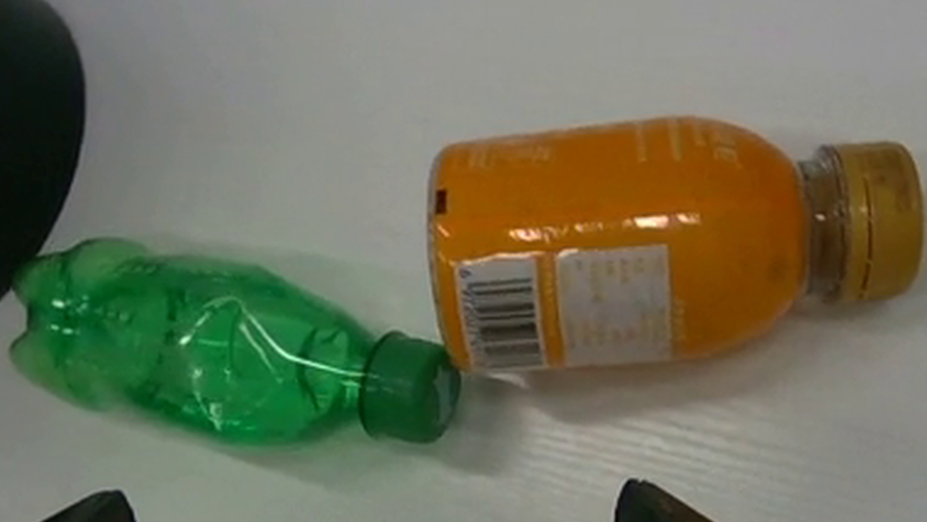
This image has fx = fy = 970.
<question>Is the orange bottle seen at (633, 242)'s pixel x-coordinate greater than half the image width?
Options: no | yes</question>
<answer>yes</answer>
<question>If a spotlight sweeping sideways lit the green bottle seen at (215, 347) first and then the orange bottle seen at (633, 242), which way was it moving, left or right?
Options: right | left</question>
<answer>right</answer>
<question>Measuring distance in pixels from the image's bottom edge, which of the orange bottle seen at (633, 242) or the green bottle seen at (215, 347) is closer?
Options: the orange bottle | the green bottle</question>
<answer>the green bottle</answer>
